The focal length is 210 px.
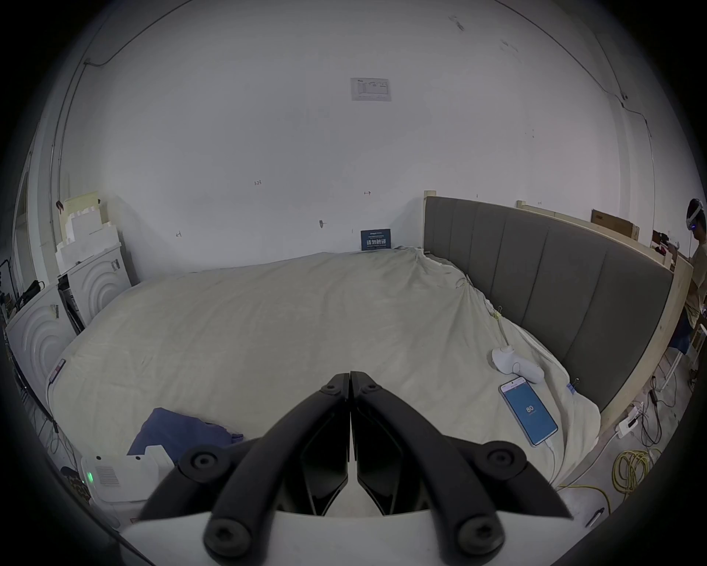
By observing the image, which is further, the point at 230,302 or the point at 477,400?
the point at 230,302

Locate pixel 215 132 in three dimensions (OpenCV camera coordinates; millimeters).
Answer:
(-815, -886, 840)

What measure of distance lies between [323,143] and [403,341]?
1.066 m

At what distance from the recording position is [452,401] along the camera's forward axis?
1.057 ft

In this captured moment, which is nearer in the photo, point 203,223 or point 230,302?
point 230,302

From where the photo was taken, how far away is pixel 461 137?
994 mm

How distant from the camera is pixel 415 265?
0.871m

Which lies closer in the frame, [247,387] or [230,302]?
[247,387]

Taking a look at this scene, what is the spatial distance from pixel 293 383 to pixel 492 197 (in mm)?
1563

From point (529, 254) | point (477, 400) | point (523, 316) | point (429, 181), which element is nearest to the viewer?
point (477, 400)

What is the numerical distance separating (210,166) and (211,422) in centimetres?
129.1

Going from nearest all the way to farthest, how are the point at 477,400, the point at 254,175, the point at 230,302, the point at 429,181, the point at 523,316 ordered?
the point at 477,400 < the point at 523,316 < the point at 230,302 < the point at 254,175 < the point at 429,181

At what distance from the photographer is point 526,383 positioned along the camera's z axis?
1.002 ft

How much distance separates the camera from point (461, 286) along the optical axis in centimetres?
65.6

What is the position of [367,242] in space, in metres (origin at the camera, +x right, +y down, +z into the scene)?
(0.081, -0.243, 1.229)

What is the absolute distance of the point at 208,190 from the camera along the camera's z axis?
0.982m

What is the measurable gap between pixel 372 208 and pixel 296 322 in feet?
2.724

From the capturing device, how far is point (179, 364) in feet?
1.335

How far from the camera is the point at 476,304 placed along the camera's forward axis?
550 mm

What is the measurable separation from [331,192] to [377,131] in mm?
449

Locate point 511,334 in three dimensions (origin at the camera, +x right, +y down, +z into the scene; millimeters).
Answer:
(394, 127, 418)

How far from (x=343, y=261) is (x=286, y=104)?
0.959 meters

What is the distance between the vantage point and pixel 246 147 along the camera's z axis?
91.8 centimetres
